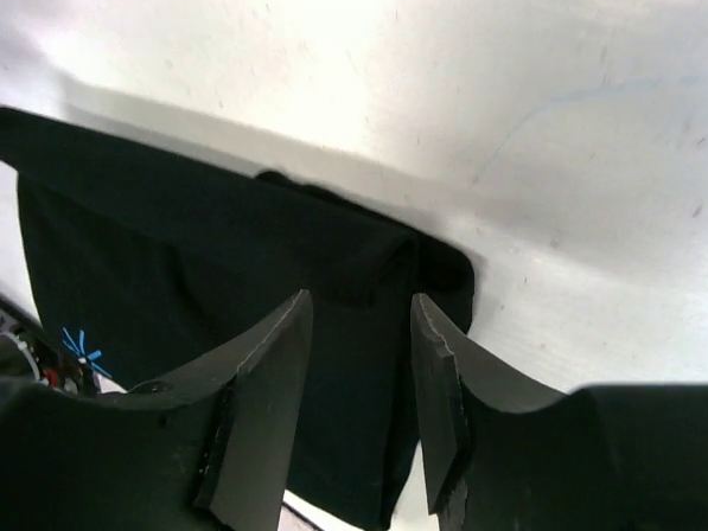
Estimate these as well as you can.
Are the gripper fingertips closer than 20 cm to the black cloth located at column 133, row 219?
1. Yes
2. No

1. Yes

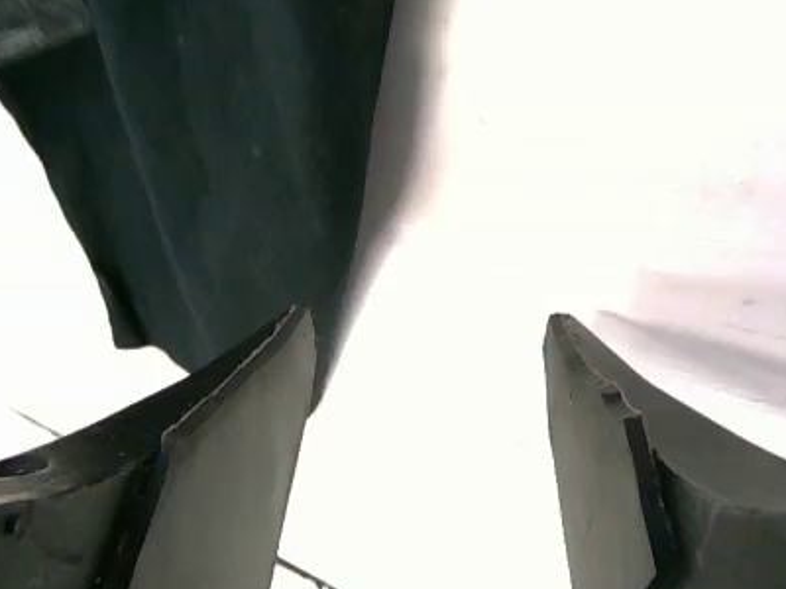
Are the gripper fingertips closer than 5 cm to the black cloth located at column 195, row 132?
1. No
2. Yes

1. No

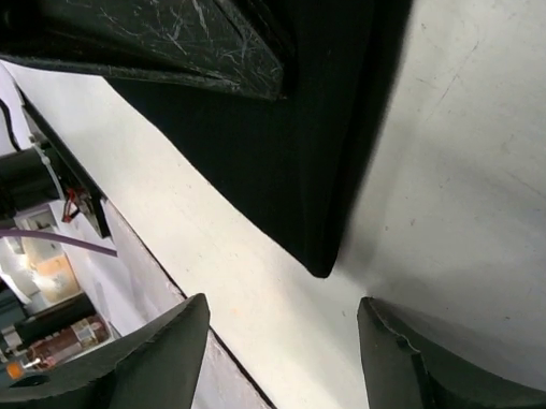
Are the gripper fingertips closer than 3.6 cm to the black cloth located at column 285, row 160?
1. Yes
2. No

2. No

